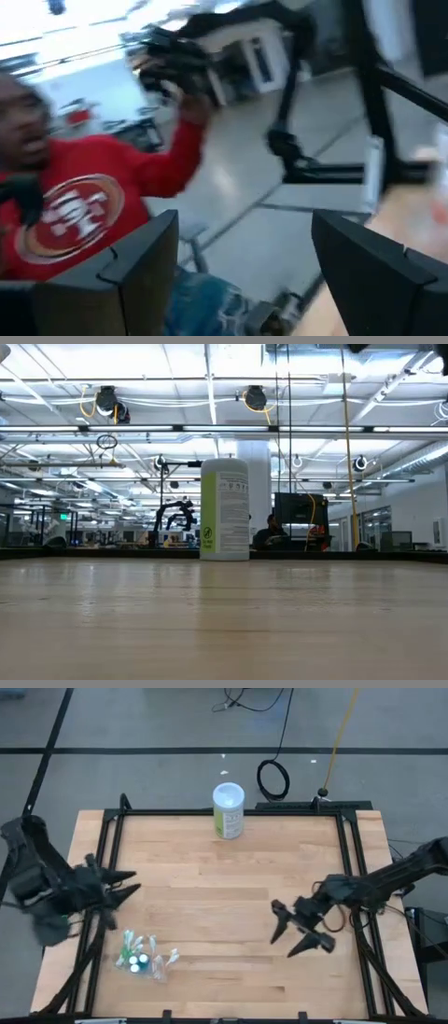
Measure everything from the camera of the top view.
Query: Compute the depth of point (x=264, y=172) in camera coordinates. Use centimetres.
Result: Around 344.9 cm.
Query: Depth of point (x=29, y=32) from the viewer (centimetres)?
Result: Around 360.2 cm.
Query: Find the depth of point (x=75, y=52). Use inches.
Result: Around 151.5 in.
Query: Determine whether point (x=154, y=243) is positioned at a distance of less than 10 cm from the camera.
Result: Yes.
